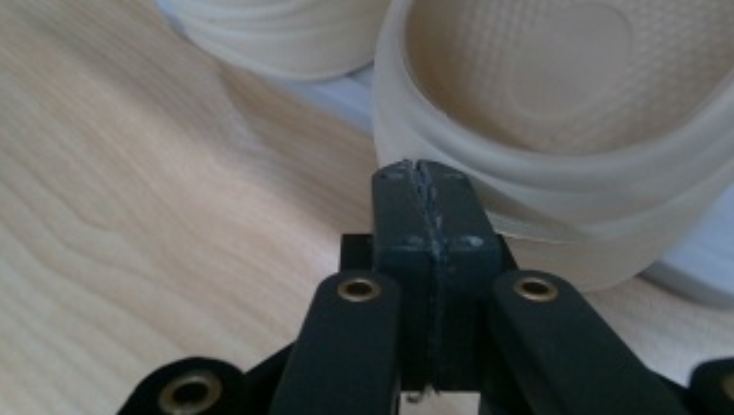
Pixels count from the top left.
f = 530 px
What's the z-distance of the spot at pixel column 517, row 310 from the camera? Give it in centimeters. The spot at pixel column 517, row 310 is at a depth of 6.9 cm.
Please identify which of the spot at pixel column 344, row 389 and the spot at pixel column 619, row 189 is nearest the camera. Comparing the spot at pixel column 344, row 389 with the spot at pixel column 619, row 189, the nearer to the camera is the spot at pixel column 344, row 389.
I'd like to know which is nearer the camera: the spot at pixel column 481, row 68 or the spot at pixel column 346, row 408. Comparing the spot at pixel column 481, row 68 with the spot at pixel column 346, row 408, the nearer to the camera is the spot at pixel column 346, row 408.
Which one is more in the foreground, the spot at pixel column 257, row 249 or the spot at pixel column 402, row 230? Between the spot at pixel column 257, row 249 and the spot at pixel column 402, row 230, the one that comes first in depth is the spot at pixel column 402, row 230.
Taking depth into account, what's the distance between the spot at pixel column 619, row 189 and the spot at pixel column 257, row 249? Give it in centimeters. A string stretched from the spot at pixel column 619, row 189 to the spot at pixel column 257, row 249 would measure 10.7 cm.
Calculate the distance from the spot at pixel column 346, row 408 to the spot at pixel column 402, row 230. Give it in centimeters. The spot at pixel column 402, row 230 lies at a distance from the spot at pixel column 346, row 408 of about 3.5 cm.
